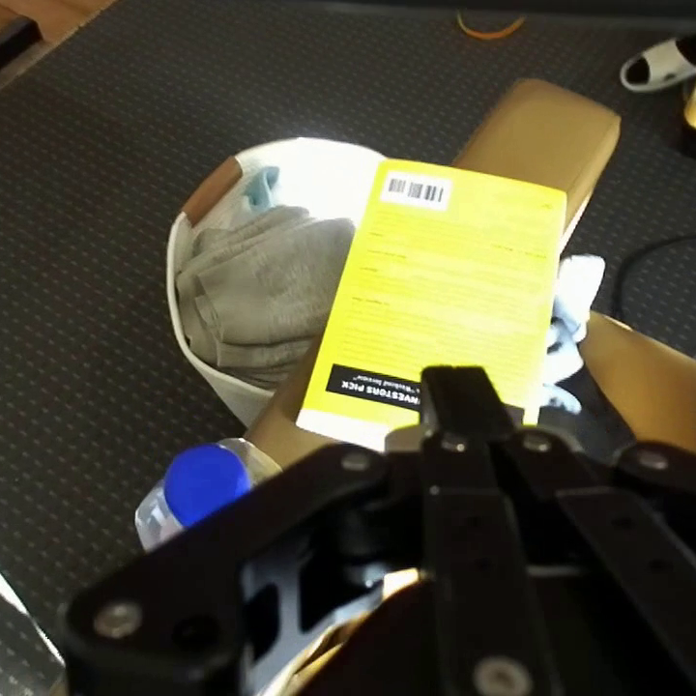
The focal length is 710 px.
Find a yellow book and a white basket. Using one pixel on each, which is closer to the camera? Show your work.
Yellow book: at (449, 281), depth ≈ 46.5 cm
White basket: at (177, 291), depth ≈ 93.3 cm
Compare the depths: 46.5 < 93.3
Closer: yellow book
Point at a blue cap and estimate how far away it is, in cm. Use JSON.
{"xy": [207, 483], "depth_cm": 24.7}
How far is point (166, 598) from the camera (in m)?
0.089
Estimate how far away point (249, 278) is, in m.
0.932
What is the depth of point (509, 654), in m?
0.071
